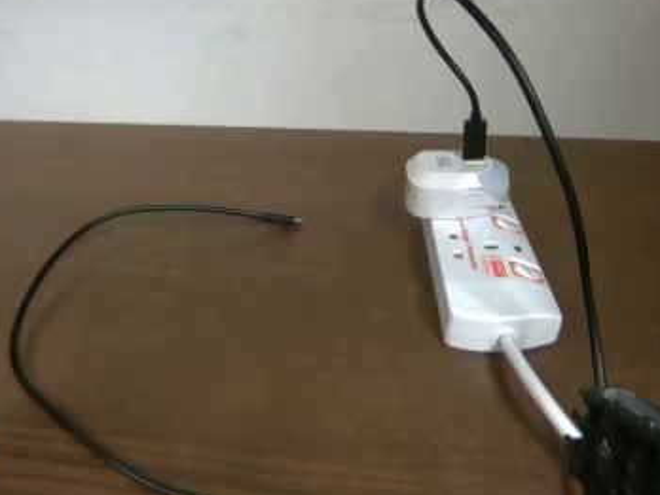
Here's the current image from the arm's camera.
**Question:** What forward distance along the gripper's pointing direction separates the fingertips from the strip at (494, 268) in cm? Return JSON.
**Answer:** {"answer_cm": 25.1}

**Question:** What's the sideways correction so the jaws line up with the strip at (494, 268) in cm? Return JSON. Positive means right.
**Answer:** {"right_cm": 12.8}

